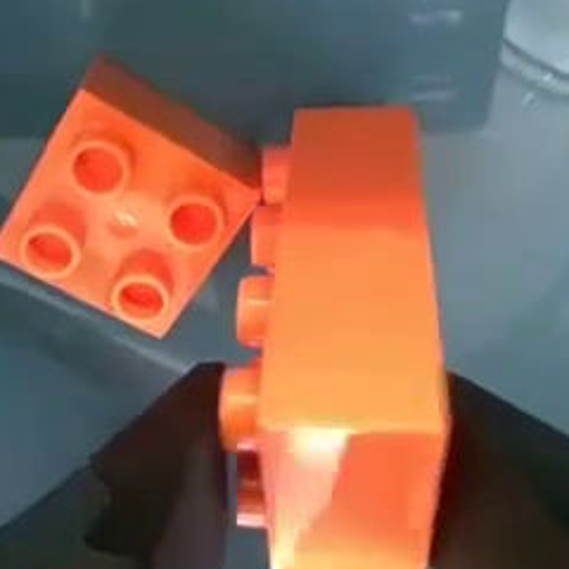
- The square orange brick at x=129, y=202 — how wide is it in reality in centimeters? Digits only.
= 3.2
